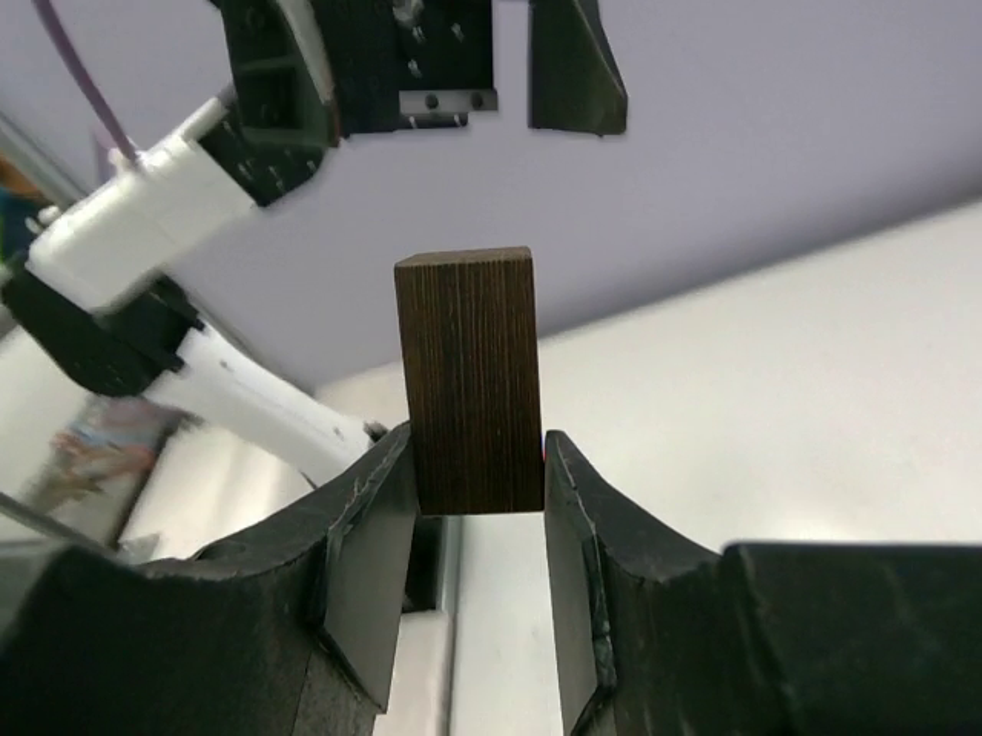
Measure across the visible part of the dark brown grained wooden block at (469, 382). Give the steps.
Actual span ≈ 2.9 cm
Edge pixels: (407, 385), (537, 379)
Span in the image = √((537 - 407)² + (385 - 379)²) = 130 px
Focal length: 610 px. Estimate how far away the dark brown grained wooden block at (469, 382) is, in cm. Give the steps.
Depth = focal length × actual span / span in the image = 610 × 2.9 / 130 = 13.6 cm
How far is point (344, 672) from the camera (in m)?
0.080
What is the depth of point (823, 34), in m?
0.596
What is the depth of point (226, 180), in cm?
35.6
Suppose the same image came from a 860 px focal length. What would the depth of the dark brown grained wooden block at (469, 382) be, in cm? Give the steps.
Depth = focal length × actual span / span in the image = 860 × 2.9 / 130 = 19.2 cm
